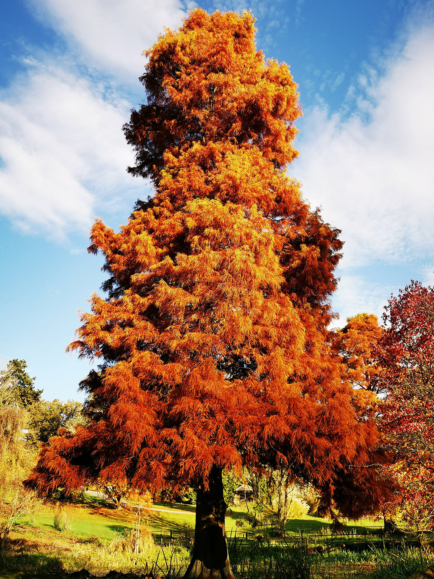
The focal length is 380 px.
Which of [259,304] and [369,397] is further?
[369,397]

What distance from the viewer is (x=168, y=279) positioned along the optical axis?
786 cm

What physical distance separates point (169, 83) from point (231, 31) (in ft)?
8.96

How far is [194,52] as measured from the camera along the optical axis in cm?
1045

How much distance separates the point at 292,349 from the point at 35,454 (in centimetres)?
1971

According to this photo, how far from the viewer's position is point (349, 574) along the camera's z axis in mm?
8609

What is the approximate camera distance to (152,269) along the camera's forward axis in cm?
792

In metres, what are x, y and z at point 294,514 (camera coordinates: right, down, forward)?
(6.04, 17.48, 29.31)

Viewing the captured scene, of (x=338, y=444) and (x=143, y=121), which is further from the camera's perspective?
(x=143, y=121)

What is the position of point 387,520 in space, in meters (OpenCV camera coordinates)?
(5.40, 7.28, 11.94)

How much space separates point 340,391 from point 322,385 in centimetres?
33

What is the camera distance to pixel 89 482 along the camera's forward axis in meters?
7.20

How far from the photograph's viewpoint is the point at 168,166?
31.6ft

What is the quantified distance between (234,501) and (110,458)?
3626 cm

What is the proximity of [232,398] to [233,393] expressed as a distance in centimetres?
16

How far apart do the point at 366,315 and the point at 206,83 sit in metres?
12.8

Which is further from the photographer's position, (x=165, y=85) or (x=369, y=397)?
(x=369, y=397)

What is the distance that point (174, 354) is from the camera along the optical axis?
7070mm

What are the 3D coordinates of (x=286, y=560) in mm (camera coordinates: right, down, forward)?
(1474, 5777, 8047)

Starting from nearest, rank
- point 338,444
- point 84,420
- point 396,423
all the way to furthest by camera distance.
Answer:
point 338,444 < point 396,423 < point 84,420

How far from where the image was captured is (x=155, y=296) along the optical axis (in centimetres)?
755

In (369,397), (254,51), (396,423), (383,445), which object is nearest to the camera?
(383,445)

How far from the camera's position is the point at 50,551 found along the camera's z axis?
1251 cm
